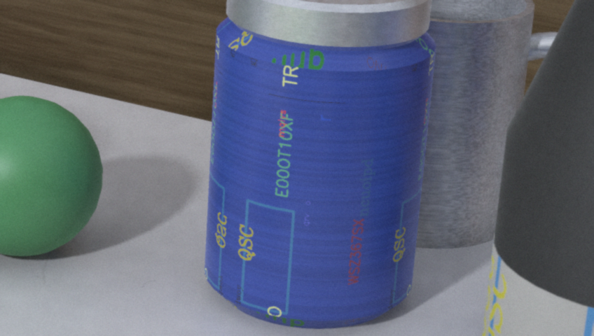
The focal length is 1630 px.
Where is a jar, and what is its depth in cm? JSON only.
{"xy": [318, 157], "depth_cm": 51.7}
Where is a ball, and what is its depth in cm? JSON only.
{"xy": [44, 176], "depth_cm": 55.4}
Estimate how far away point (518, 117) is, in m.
0.32
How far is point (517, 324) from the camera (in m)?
0.32
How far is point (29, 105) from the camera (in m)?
0.57
